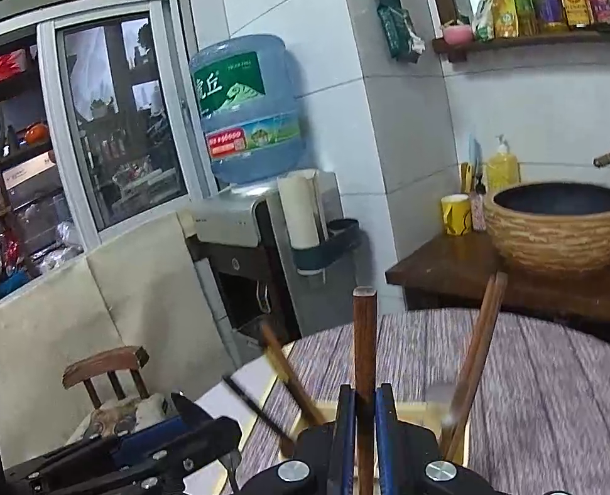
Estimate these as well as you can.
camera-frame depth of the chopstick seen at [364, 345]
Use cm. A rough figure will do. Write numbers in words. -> Eleven centimetres
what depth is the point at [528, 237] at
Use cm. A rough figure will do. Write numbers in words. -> Sixty-seven centimetres
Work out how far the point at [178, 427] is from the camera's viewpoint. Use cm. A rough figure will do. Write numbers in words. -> Nineteen centimetres
